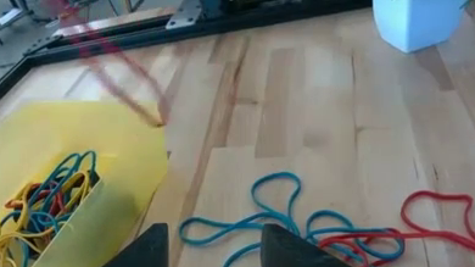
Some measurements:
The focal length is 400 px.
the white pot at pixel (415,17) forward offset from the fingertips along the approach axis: 31.0cm.
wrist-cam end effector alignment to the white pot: 21.6cm right; 6.6cm up.
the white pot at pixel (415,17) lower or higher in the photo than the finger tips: Higher.
